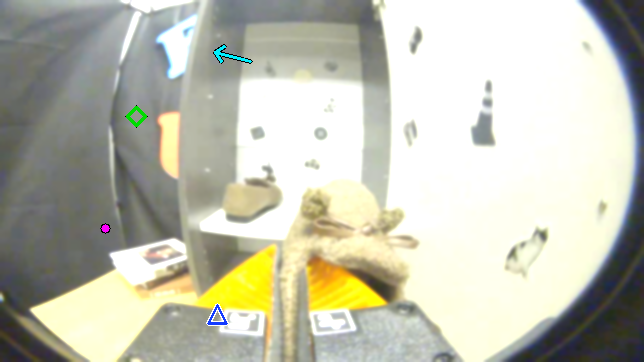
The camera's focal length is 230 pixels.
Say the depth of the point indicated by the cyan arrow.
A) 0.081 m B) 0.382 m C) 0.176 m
B
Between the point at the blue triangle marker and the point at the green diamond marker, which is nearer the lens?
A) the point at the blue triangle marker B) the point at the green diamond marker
A
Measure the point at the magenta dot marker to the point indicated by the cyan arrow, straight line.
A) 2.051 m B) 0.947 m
B
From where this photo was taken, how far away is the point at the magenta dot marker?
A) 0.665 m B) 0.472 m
A
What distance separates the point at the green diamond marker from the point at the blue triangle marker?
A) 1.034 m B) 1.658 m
A
